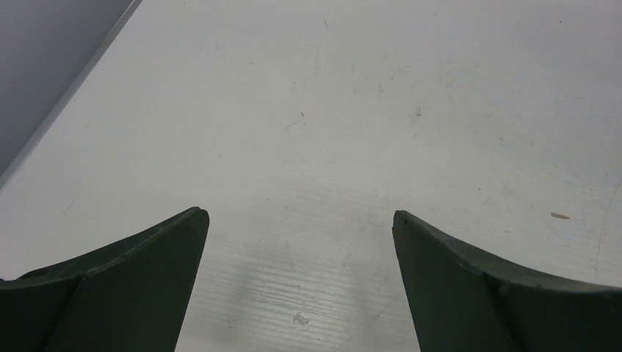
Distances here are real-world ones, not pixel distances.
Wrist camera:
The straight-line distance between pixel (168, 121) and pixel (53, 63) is 13.9 cm.
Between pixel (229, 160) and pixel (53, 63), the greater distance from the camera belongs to pixel (53, 63).
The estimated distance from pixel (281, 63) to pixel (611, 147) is 28.2 cm.
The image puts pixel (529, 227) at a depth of 21.9 cm.
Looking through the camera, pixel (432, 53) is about 30.0 cm away.
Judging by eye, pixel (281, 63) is 29.1 cm from the camera.
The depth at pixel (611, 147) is 25.1 cm.
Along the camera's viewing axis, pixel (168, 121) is 25.7 cm out.
